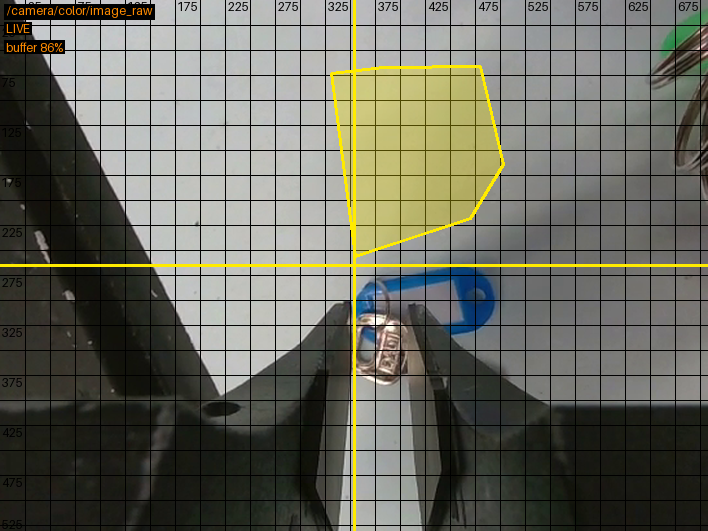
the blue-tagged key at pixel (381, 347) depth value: 6.8 inches
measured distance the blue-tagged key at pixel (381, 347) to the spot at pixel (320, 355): 2.9 inches
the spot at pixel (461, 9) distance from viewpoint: 6.4 inches
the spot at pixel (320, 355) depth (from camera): 4.1 inches
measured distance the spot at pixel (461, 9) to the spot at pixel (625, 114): 2.5 inches
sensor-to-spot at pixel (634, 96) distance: 5.8 inches
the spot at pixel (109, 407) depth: 1.4 inches
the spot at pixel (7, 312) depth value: 9.1 inches
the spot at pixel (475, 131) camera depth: 6.4 inches
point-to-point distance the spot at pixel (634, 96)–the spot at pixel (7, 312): 10.3 inches
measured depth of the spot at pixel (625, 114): 5.8 inches
